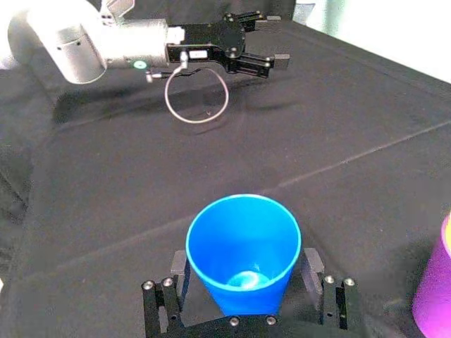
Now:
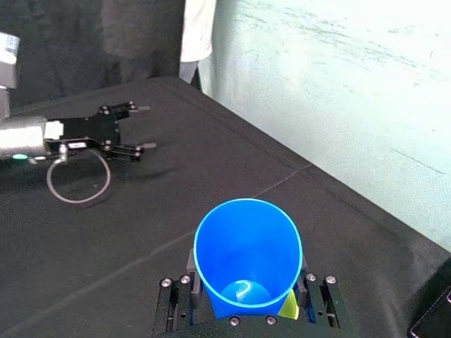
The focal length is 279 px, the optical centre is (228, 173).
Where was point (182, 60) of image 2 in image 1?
[298, 2]
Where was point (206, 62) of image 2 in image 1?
[318, 14]
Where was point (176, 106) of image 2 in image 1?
[293, 45]
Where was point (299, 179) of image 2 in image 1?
out of view
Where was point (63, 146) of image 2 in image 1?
[183, 53]
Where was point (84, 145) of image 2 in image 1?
[205, 55]
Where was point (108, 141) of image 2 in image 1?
[233, 49]
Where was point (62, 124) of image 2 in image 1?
[183, 31]
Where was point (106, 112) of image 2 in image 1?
[231, 19]
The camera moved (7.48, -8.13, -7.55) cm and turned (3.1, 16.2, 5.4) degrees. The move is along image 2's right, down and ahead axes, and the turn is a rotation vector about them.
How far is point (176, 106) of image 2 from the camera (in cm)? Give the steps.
Match in image 1: (293, 45)
Lens distortion: small
Without the rotation = (293, 45) rotated by (-3.1, -16.2, -5.4) degrees = (201, 63)
Parallax in y = 63 − 106 = -43 px
Pixels from centre = 63 − 173 = -110 px
Depth = (focal length × move down − pixels from centre × move ahead) / parallax = (279 × (-8.13) − (-110) × (-7.55)) / (-43) = (-2268.27 − 830.5) / (-43) = -3098.77 / (-43) = 72.1 cm
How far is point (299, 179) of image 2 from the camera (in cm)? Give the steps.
Match in image 1: out of view, so can't triangulate
Depth ≈ 49.8 cm
